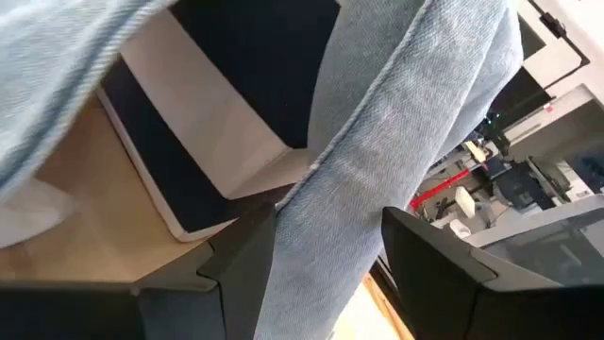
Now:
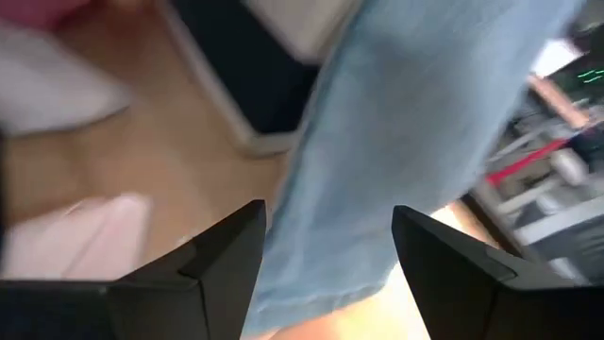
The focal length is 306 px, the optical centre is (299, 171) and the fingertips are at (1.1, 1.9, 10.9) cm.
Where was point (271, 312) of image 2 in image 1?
out of view
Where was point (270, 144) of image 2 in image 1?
[199, 234]
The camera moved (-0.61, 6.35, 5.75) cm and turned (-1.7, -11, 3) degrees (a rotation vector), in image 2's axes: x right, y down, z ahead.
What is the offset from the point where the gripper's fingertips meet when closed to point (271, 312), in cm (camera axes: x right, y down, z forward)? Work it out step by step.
In image 1: out of view, so can't triangulate
Estimated depth ≈ 16.0 cm
Right of the camera = (x - centre x) × depth / focal length = (271 - 299) × 16.0 / 306 = -1.5 cm
Down from the camera = (y - centre y) × depth / focal length = (312 - 171) × 16.0 / 306 = 7.4 cm
Offset = (right, down, depth) - fingertips = (-1.5, 7.4, 16.0) - (1.1, 1.9, 10.9) = (-2.6, 5.5, 5.1) cm
Between the fingers? no
